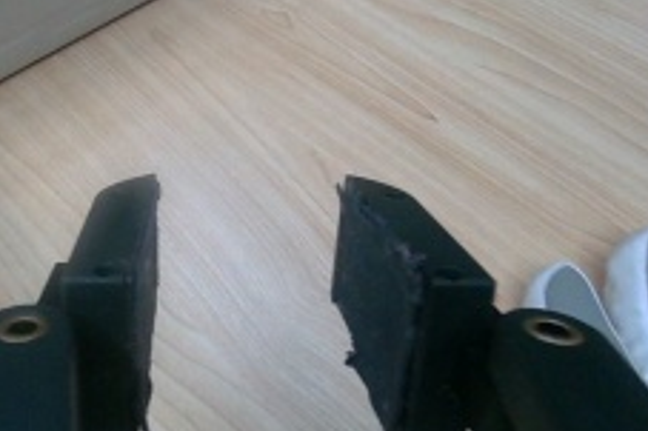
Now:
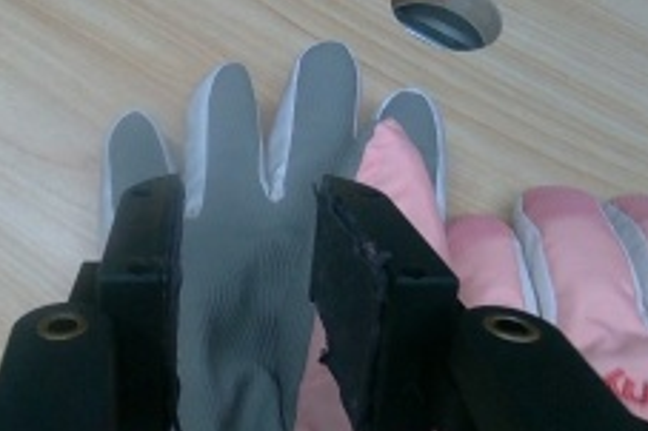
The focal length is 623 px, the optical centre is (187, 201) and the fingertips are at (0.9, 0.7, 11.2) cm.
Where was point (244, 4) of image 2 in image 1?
[626, 150]
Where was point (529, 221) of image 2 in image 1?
out of view
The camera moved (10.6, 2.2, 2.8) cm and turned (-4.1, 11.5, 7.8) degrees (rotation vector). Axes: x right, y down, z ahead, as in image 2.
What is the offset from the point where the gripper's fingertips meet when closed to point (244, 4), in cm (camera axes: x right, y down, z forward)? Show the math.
In image 1: (626, 150)
Lens distortion: small
Corrected for the turn = (626, 150) rotated by (4.1, -11.5, -7.8) degrees = (452, 67)
Shift in x = 452 - 244 = 208 px
Pixels from centre = 452 - 187 = 265 px
Depth = (focal length * move right - pixels from centre * move ahead) / shift = (623 * 10.6 - 265 * 2.8) / 208 = (6603.8 - 742) / 208 = 5861.8 / 208 = 28.2 cm
Right of the camera = (x - centre x) * depth / focal length = (244 - 187) * 28.2 / 623 = 2.6 cm
Down from the camera = (y - centre y) * depth / focal length = (4 - 201) * 28.2 / 623 = -8.9 cm
Offset = (right, down, depth) - fingertips = (2.6, -8.9, 28.2) - (0.9, 0.7, 11.2) = (1.7, -9.6, 17.0) cm
Between the fingers? no
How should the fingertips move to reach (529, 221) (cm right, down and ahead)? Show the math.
In image 1: out of view, so can't triangulate
Depth by eye ~ 19.8 cm
Right of the camera = (x - centre x) * depth / focal length = (529 - 187) * 19.8 / 623 = 10.9 cm
Down from the camera = (y - centre y) * depth / focal length = (221 - 201) * 19.8 / 623 = 0.6 cm
Offset = (right, down, depth) - fingertips = (10.9, 0.6, 19.8) - (0.9, 0.7, 11.2) = (10.0, -0.1, 8.6) cm
Between the fingers? no
